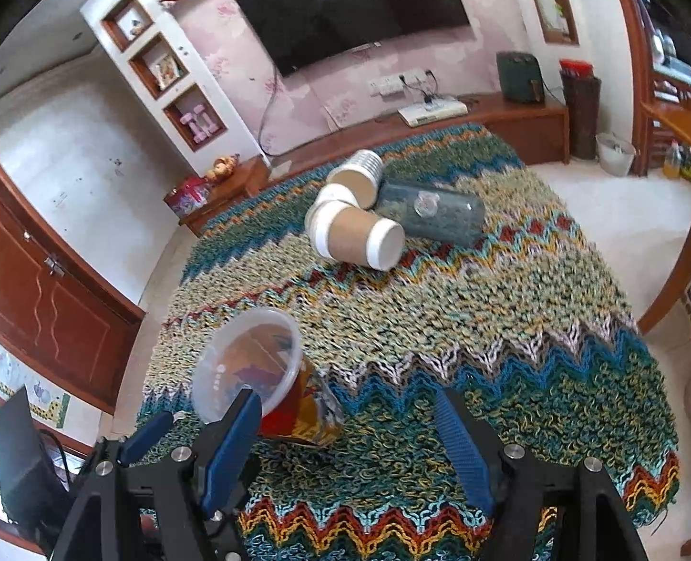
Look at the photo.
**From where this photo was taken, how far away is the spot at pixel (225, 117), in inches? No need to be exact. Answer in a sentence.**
The spot at pixel (225, 117) lies at roughly 56 in from the camera.

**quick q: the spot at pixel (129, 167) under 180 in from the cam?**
Yes

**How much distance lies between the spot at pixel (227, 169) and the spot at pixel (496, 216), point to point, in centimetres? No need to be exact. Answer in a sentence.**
The vector from the spot at pixel (227, 169) to the spot at pixel (496, 216) has a length of 152 cm.

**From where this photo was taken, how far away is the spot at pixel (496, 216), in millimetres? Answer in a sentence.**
The camera sees the spot at pixel (496, 216) at a depth of 317 mm.

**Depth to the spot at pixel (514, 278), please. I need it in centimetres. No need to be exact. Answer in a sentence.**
Along the camera's viewing axis, the spot at pixel (514, 278) is 26 cm out.

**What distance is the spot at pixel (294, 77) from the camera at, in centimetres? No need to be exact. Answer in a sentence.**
The depth of the spot at pixel (294, 77) is 136 cm.

